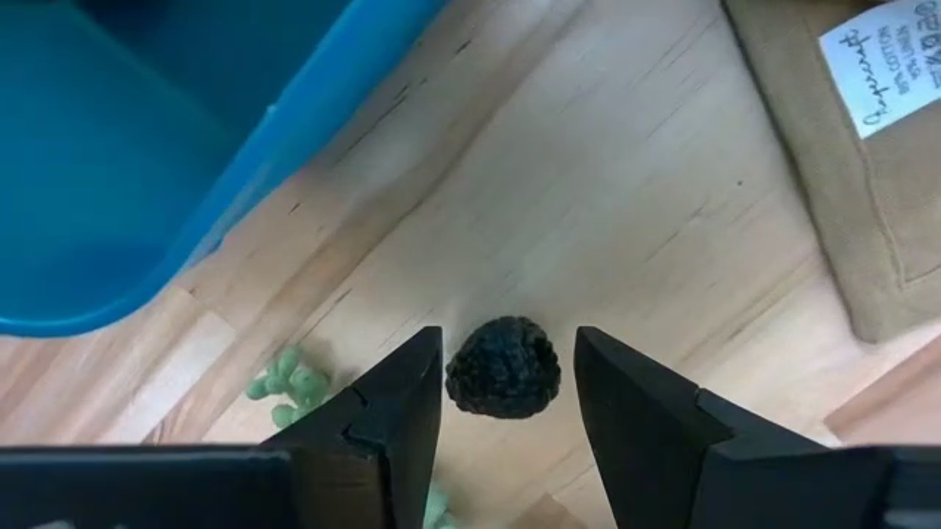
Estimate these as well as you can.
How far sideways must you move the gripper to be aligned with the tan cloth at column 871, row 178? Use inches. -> Around 3.2 inches right.
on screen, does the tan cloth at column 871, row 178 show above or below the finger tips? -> The tan cloth at column 871, row 178 appears above the finger tips in the camera image.
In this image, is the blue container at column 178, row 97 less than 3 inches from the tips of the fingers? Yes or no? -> no
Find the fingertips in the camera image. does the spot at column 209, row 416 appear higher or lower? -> In the camera image, the spot at column 209, row 416 appears lower than the fingertips.
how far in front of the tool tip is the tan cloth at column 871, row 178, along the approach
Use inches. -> 0.5 inches forward.
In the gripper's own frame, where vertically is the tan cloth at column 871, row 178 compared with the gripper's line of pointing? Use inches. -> Target offset 1.5 inches up.
